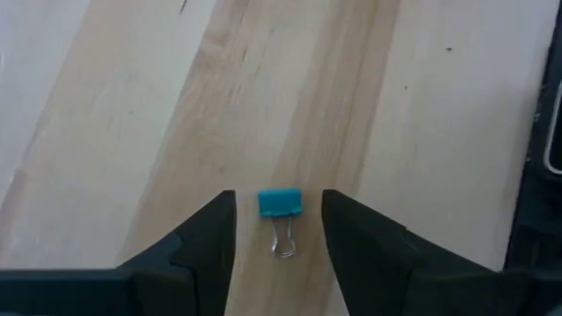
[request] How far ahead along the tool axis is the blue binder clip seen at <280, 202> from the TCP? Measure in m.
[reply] 0.007 meters
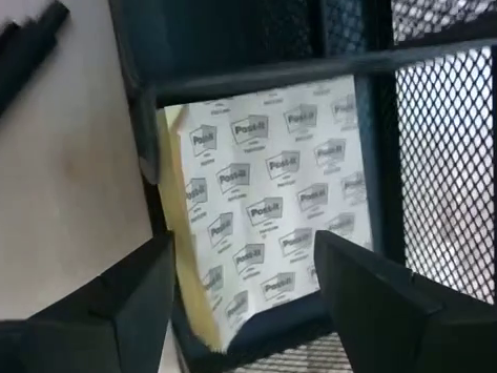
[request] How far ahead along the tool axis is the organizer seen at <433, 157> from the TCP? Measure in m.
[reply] 0.055 meters
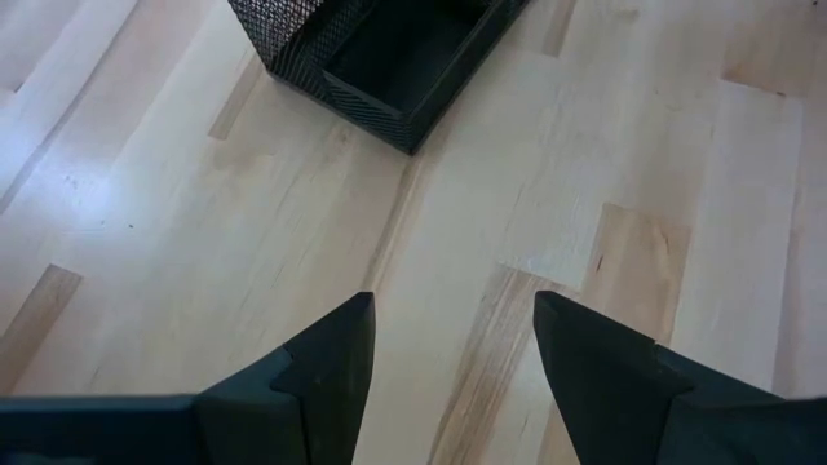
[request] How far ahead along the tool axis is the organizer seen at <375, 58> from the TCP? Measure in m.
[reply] 0.166 meters
